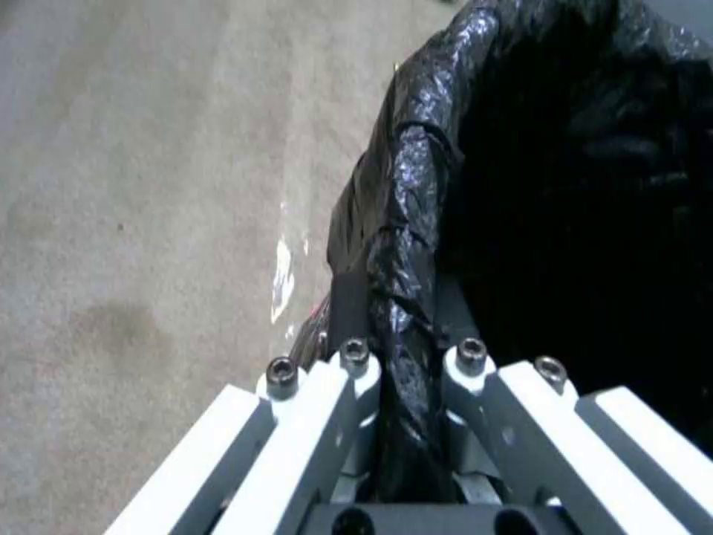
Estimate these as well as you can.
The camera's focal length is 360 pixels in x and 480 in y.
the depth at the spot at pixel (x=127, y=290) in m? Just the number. 0.428
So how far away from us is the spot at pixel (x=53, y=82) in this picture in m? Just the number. 0.525
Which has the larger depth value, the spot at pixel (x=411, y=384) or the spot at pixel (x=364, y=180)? spot at pixel (x=364, y=180)
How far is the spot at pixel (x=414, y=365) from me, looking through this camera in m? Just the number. 0.093
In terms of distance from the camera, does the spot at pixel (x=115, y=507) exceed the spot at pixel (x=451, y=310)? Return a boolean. True
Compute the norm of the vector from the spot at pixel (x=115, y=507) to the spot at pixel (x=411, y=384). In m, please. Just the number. 0.382
